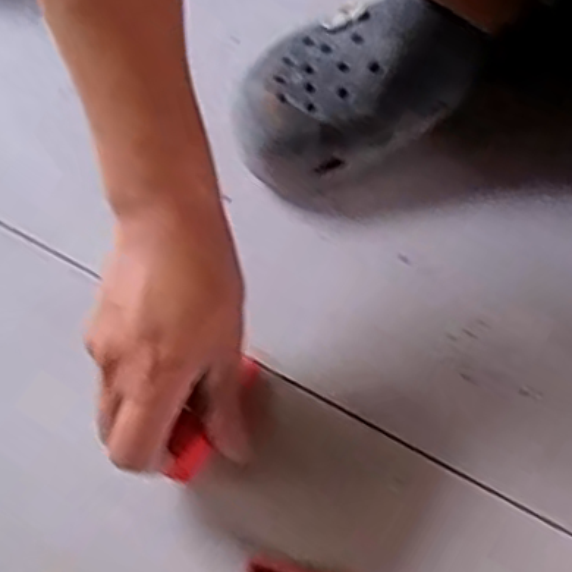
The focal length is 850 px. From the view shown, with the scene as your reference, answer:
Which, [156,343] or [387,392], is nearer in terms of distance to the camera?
[156,343]

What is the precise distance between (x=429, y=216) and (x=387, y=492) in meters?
0.175

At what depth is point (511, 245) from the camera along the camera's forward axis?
54.2 cm

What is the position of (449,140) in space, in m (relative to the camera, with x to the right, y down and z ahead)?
(0.108, -0.098, 0.571)

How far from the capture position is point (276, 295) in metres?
0.508

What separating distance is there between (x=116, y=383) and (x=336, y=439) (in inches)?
5.72

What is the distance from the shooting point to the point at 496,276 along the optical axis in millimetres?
534

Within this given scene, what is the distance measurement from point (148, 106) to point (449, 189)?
0.228m

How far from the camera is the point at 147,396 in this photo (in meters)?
0.391

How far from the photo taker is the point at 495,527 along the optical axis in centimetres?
46.7

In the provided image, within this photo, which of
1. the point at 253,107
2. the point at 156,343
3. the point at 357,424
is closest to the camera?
the point at 156,343

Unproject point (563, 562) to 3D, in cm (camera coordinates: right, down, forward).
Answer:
(14.2, 14.1, 45.3)

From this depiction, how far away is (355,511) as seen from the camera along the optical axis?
47.3cm

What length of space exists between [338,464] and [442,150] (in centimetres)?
21.9

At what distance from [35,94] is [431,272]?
337 millimetres

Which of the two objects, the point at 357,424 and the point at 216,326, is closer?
the point at 216,326

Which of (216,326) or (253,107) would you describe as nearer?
(216,326)

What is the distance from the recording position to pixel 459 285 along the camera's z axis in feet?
1.742

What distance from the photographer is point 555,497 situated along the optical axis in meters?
0.470

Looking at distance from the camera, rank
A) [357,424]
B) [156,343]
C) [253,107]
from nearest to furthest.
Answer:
[156,343] < [357,424] < [253,107]

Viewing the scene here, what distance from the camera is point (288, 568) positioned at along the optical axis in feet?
1.413

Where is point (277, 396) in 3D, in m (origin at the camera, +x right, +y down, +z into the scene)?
(-0.005, 0.063, 0.488)

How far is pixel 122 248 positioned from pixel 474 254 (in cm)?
23.0
